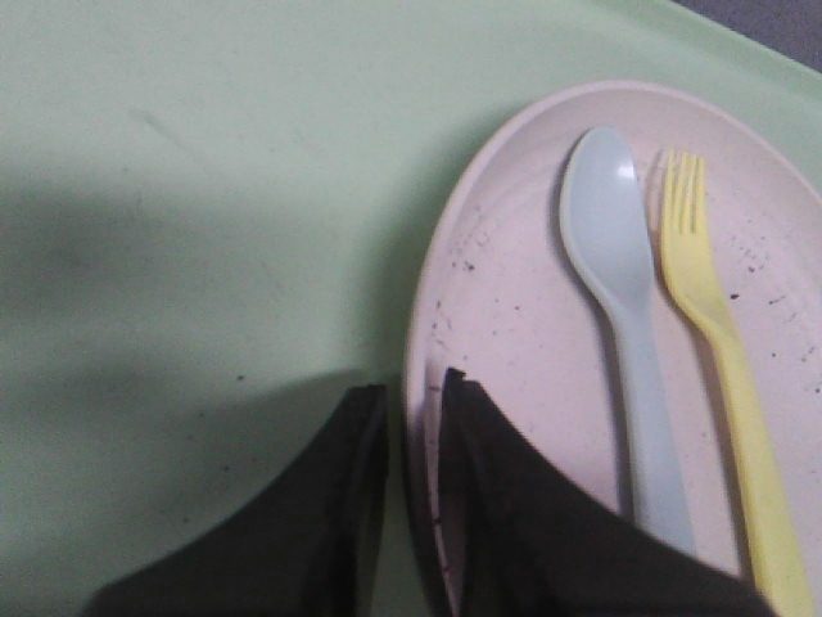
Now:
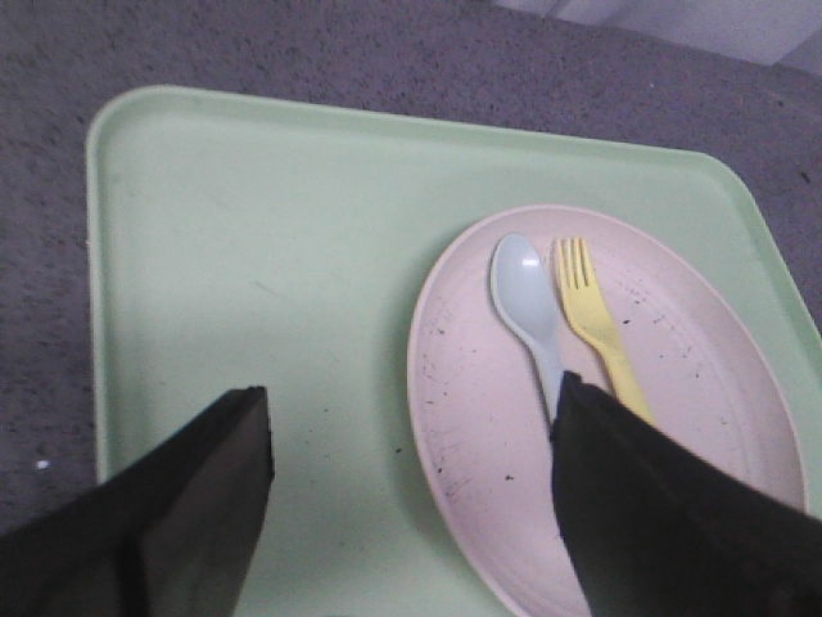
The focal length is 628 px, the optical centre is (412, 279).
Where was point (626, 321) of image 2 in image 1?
[734, 296]
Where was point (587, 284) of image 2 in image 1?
[694, 230]
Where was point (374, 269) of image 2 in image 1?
[371, 140]
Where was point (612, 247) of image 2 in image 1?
[737, 180]
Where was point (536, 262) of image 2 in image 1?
[633, 179]
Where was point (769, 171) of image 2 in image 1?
out of view
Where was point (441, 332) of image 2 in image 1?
[469, 267]
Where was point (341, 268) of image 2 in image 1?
[313, 124]
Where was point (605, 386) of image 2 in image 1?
[703, 393]
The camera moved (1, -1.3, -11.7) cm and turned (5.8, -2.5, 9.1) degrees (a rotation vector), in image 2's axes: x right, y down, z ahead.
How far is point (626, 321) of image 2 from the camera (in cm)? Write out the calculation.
Match in image 1: (734, 296)
Lens distortion: small
Corrected for the turn = (734, 296) rotated by (-5.8, 2.5, -9.1) degrees = (774, 306)
Shift in x = 774 - 626 = 148 px
Pixels from centre = 774 - 412 = 362 px
Depth = (focal length · move right - pixels from centre · move ahead) / shift = (628 · 1 - 362 · (-11.7)) / 148 = (628 - (-4235.4)) / 148 = 4863.4 / 148 = 32.9 cm
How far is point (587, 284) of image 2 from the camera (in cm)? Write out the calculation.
Match in image 1: (694, 230)
Lens distortion: small
Corrected for the turn = (694, 230) rotated by (-5.8, 2.5, -9.1) degrees = (719, 246)
Shift in x = 719 - 587 = 132 px
Pixels from centre = 719 - 412 = 307 px
Depth = (focal length · move right - pixels from centre · move ahead) / shift = (628 · 1 - 307 · (-11.7)) / 132 = (628 - (-3591.9)) / 132 = 4219.9 / 132 = 32.0 cm
